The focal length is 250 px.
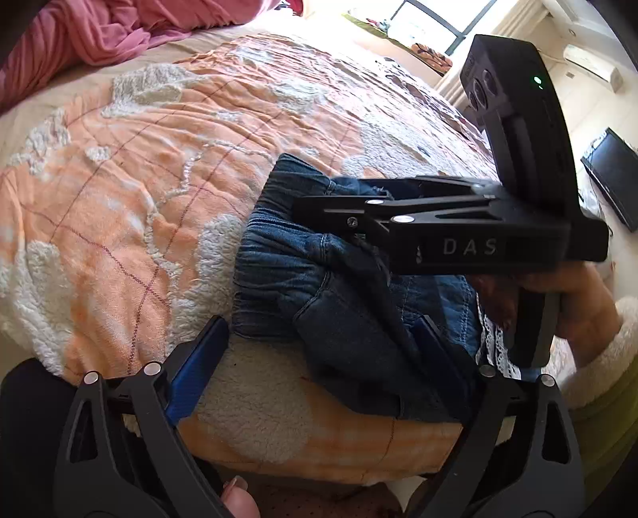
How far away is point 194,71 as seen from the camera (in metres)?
0.224

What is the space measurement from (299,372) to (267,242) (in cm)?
6.6

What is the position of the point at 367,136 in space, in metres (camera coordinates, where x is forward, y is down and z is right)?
(0.302, -0.160, 0.066)

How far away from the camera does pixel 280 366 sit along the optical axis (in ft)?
0.360

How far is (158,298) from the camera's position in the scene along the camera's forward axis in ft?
0.325

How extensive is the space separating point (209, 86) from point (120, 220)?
8.12 inches

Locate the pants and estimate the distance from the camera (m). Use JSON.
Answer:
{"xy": [303, 279], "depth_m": 0.100}

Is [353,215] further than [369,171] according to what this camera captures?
No

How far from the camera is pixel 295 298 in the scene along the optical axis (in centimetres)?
9.7

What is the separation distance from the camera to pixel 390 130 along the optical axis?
1.196 ft

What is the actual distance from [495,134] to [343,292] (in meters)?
0.120

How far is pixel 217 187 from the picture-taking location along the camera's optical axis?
0.474 feet

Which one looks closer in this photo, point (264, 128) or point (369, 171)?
point (264, 128)

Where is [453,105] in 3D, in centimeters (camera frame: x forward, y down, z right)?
(211.5, -169.2, 154.2)

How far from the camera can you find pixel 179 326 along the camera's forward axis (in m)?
0.096

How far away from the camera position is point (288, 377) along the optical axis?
11.0cm

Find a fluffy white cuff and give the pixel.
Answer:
(610, 350)

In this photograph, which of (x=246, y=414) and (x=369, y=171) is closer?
(x=246, y=414)

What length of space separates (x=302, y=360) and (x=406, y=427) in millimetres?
88
